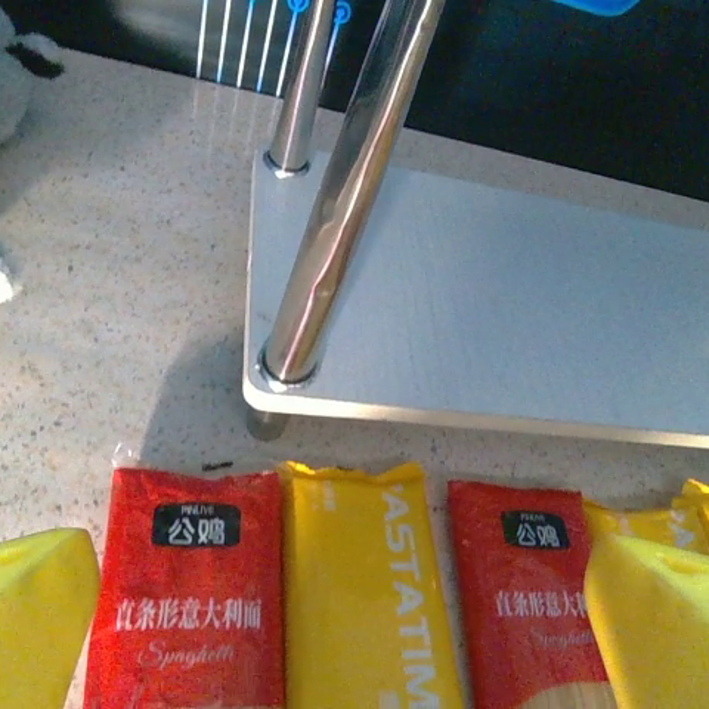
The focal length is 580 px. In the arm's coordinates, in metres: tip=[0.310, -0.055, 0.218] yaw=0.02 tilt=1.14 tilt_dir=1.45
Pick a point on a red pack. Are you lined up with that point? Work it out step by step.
Red pack: pixel (186, 635)
Going straight down, the gripper lands at: (210, 694)
Offset right in the image ≈ -0.013 m
Offset up in the image ≈ 0.021 m
Image right, in the arm's axes = (cos(yaw), sin(yaw)) = (cos(0.02), sin(0.02)) = (1.000, 0.020)
Image up, in the arm's axes = (-sin(yaw), cos(yaw)) = (-0.020, 1.000)
Move = offset right · image right + offset up · image up = -0.013 · (1.000, 0.020) + 0.021 · (-0.020, 1.000) = (-0.013, 0.021) m
Goal = tip + move = (0.310, -0.055) + (-0.013, 0.021) = (0.297, -0.034) m
Length of the move = √((-0.013)² + 0.021²) = 0.025 m
Lined up (within 0.02 m)? 0.025 ≥ 0.02, so no
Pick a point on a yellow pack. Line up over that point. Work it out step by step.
Yellow pack: pixel (370, 643)
Going straight down, the gripper lands at: (210, 694)
Offset right in the image ≈ 0.070 m
Offset up in the image ≈ 0.024 m
Image right, in the arm's axes = (cos(yaw), sin(yaw)) = (cos(0.02), sin(0.02)) = (1.000, 0.020)
Image up, in the arm's axes = (-sin(yaw), cos(yaw)) = (-0.020, 1.000)
Move = offset right · image right + offset up · image up = 0.070 · (1.000, 0.020) + 0.024 · (-0.020, 1.000) = (0.070, 0.025) m
Goal = tip + move = (0.310, -0.055) + (0.070, 0.025) = (0.380, -0.030) m
Length of the move = √(0.070² + 0.025²) = 0.074 m
Lined up before moving (within 0.02 m)? 0.074 ≥ 0.02, so no
